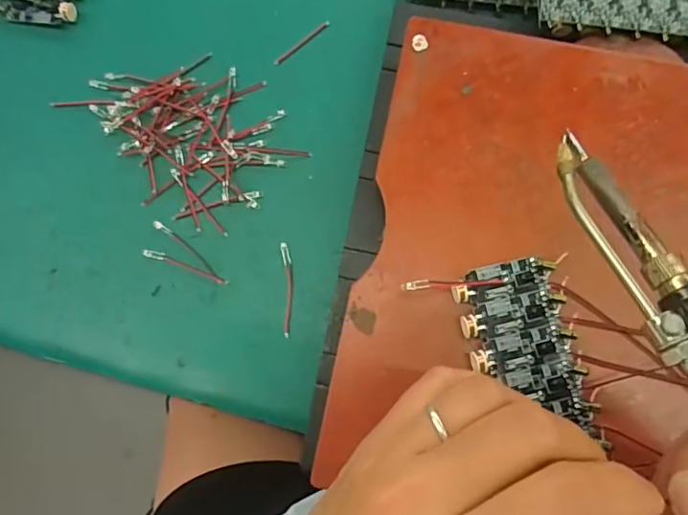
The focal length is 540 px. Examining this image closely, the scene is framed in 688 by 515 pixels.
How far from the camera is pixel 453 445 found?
0.515 feet

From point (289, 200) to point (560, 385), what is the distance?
0.162 metres

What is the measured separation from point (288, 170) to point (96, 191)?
0.356ft

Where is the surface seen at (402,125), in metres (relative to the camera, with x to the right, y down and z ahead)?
(0.029, -0.064, 0.261)

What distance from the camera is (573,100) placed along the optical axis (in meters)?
0.261

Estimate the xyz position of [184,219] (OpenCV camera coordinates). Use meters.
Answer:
(-0.087, -0.021, 0.294)

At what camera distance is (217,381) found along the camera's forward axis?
27.6 centimetres

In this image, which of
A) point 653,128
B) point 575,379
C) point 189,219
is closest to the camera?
point 575,379

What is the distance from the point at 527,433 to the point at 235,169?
0.207m

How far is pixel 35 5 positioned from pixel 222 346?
0.754 ft

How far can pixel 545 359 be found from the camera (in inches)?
9.22

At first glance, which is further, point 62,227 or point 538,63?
point 62,227

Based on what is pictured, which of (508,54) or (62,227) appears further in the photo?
(62,227)

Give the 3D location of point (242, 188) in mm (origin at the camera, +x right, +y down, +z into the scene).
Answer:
(-55, -38, 293)

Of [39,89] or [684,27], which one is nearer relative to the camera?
[684,27]

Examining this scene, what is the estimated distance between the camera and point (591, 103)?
26.0 cm

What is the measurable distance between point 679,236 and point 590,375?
3.14 inches

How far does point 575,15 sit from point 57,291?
305 mm

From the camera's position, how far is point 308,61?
0.308 metres

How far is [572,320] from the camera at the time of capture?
23.7 centimetres

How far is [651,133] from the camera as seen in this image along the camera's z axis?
256mm

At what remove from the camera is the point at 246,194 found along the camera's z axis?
0.959 ft

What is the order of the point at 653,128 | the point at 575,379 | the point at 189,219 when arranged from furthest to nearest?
the point at 189,219 → the point at 653,128 → the point at 575,379
